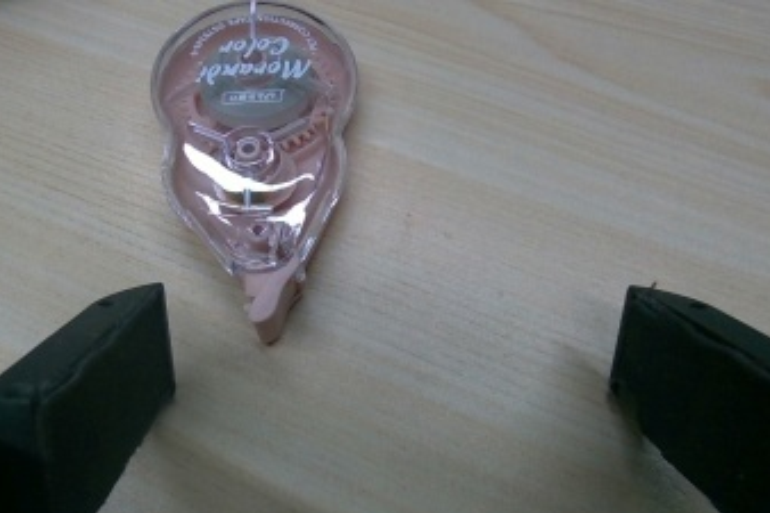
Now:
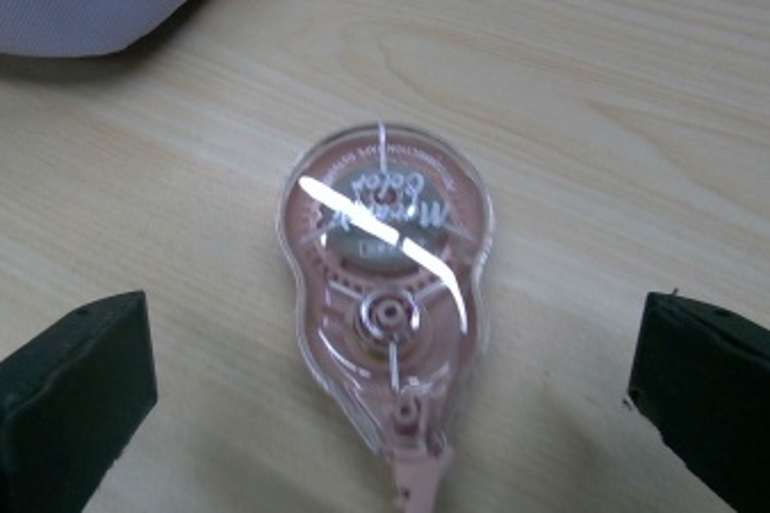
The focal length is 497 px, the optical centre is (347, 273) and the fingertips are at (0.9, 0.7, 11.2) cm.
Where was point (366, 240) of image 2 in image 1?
[229, 91]
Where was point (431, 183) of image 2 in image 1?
[295, 45]
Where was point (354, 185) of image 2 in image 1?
[221, 49]
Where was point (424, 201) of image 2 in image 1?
[287, 59]
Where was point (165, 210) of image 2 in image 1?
[50, 97]
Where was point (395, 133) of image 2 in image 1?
[264, 7]
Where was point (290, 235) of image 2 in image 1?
[160, 96]
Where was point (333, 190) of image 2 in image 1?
[202, 53]
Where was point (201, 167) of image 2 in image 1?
[90, 60]
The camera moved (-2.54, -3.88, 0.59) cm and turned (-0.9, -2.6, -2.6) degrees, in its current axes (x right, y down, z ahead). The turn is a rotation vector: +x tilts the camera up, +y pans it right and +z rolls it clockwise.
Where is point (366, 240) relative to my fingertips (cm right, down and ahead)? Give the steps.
Same point in image 1: (229, 91)
Lens distortion: small
With the camera's turn undone = (229, 91) rotated by (0.9, 2.6, 2.6) degrees = (260, 79)
Disparity in y = 79 − 240 = -161 px
Pixels from centre = 79 − 273 = -194 px
Depth = (focal length × move down − pixels from centre × move ahead) ÷ disparity = (497 × (-3.88) − (-194) × 0.59) ÷ (-161) = (-1928.36 − (-114.46)) ÷ (-161) = -1813.9 ÷ (-161) = 11.3 cm
Right of the camera = (x − centre x) × depth ÷ focal length = (366 − 347) × 11.3 ÷ 497 = 0.4 cm
Down from the camera = (y − centre y) × depth ÷ focal length = (240 − 273) × 11.3 ÷ 497 = -0.8 cm
Offset = (right, down, depth) − fingertips = (0.4, -0.8, 11.3) − (0.9, 0.7, 11.2) = (-0.5, -1.5, 0.1) cm
If I closed now, would that point be between the fingertips? maybe
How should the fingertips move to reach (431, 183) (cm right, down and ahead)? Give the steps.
Same point in image 1: (295, 45)
Lens distortion: small
With the camera's turn undone = (295, 45) rotated by (0.9, 2.6, 2.6) degrees = (328, 35)
Disparity in y = 35 − 183 = -148 px
Pixels from centre = 35 − 273 = -238 px
Depth = (focal length × move down − pixels from centre × move ahead) ÷ disparity = (497 × (-3.88) − (-238) × 0.59) ÷ (-148) = (-1928.36 − (-140.42)) ÷ (-148) = -1787.94 ÷ (-148) = 12.1 cm
Right of the camera = (x − centre x) × depth ÷ focal length = (431 − 347) × 12.1 ÷ 497 = 2.0 cm
Down from the camera = (y − centre y) × depth ÷ focal length = (183 − 273) × 12.1 ÷ 497 = -2.2 cm
Offset = (right, down, depth) − fingertips = (2.0, -2.2, 12.1) − (0.9, 0.7, 11.2) = (1.1, -2.9, 0.9) cm
If I closed now, would that point be between the fingertips? no
